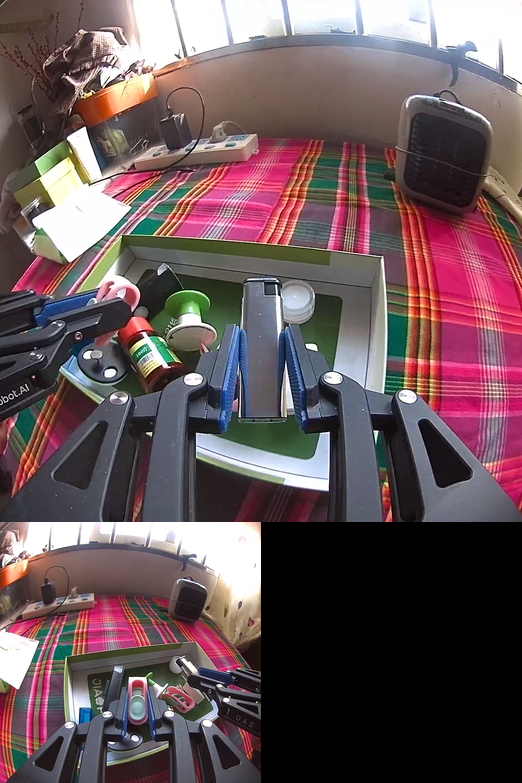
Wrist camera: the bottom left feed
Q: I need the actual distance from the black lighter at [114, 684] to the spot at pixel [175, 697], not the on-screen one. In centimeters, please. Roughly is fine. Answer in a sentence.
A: The Euclidean distance from the black lighter at [114, 684] to the spot at pixel [175, 697] measures 9 centimeters.
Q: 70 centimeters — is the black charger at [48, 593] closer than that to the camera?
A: Yes
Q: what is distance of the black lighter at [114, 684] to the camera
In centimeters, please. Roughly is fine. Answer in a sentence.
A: The black lighter at [114, 684] has a depth from the camera of 15 centimeters.
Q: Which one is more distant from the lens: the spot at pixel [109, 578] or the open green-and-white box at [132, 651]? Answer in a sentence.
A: Out of the spot at pixel [109, 578] and the open green-and-white box at [132, 651], the one further from the camera is the spot at pixel [109, 578].
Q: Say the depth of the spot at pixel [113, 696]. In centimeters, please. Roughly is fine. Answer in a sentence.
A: Relative to the camera, the spot at pixel [113, 696] sits at a depth of 14 centimeters.
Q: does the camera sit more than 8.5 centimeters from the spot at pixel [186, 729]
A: No
